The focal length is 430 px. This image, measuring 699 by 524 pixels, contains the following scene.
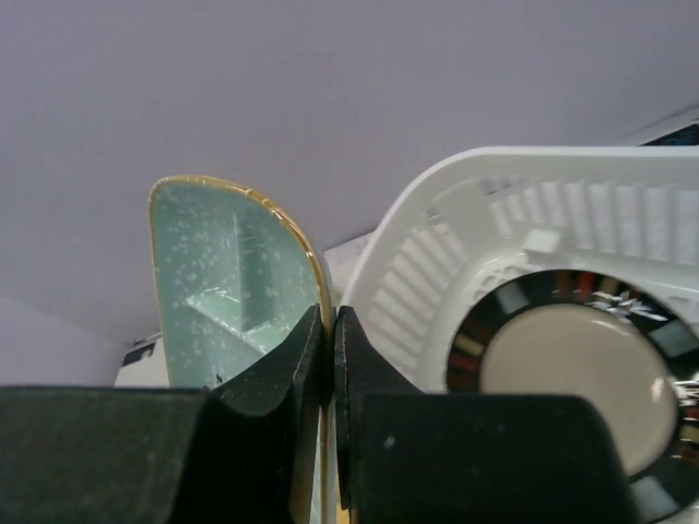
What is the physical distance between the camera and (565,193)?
0.40 meters

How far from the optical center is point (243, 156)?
1.968 feet

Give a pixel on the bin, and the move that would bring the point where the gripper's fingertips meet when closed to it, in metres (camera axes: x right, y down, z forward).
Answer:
(437, 251), offset (0.109, -0.036, 0.354)

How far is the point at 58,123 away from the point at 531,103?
23.96 inches

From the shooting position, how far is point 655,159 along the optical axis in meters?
0.32

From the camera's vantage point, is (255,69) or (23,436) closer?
(23,436)

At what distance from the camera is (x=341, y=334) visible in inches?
4.65

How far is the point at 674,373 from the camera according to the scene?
365 millimetres

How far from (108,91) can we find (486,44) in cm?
45.1

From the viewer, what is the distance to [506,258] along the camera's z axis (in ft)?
1.72

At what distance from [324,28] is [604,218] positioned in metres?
0.35

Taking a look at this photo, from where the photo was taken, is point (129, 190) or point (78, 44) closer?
point (78, 44)

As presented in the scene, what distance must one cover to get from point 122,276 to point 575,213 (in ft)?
2.52

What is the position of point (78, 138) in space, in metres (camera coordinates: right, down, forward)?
(-0.366, -0.176, 0.569)

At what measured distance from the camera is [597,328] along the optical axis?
39.8cm

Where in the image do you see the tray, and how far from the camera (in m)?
[218,295], 0.220 m

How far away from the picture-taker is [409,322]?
1.618ft

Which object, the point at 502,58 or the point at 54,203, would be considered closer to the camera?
the point at 502,58

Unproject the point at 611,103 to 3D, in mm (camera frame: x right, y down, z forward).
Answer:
(329, -209, 533)
